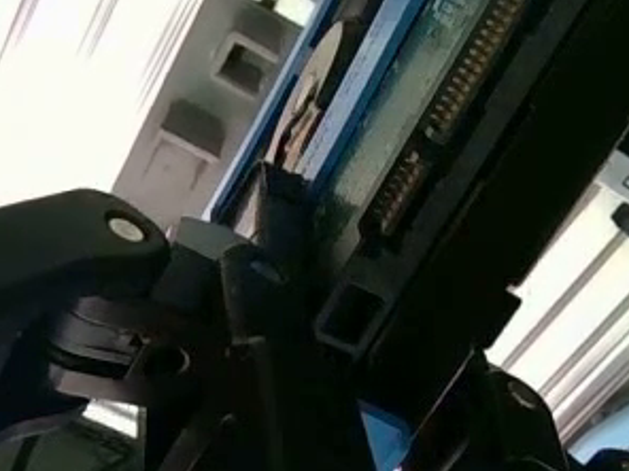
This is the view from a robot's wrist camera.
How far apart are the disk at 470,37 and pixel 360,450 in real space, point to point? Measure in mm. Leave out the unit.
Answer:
61
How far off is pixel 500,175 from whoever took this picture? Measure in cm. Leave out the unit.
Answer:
11.8
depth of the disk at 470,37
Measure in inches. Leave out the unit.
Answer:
4.6
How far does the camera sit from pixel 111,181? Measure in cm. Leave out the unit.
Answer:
55.1
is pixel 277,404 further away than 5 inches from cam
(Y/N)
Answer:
N
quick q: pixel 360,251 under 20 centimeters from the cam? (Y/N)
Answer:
Y
